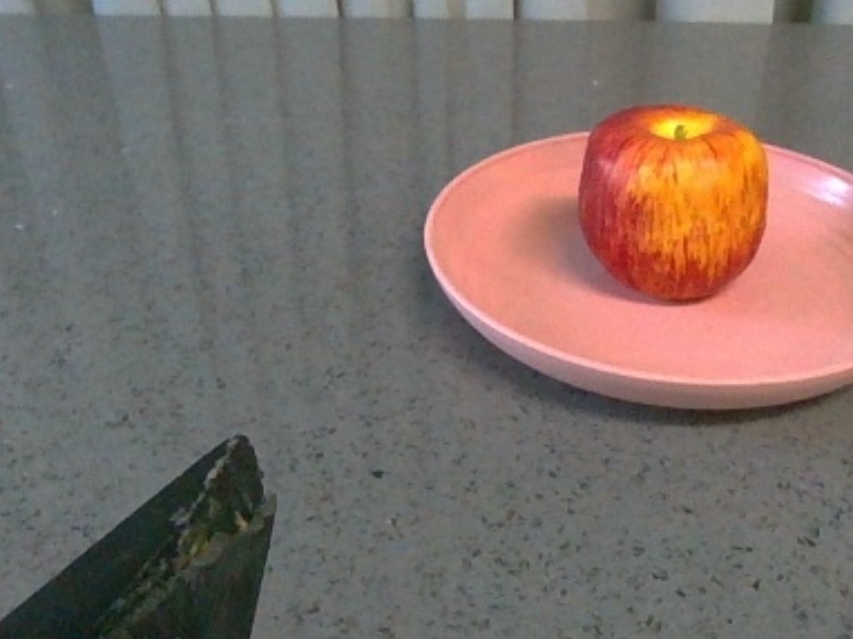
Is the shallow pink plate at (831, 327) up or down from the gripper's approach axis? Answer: down
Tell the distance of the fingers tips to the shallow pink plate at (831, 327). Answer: 24.6 cm
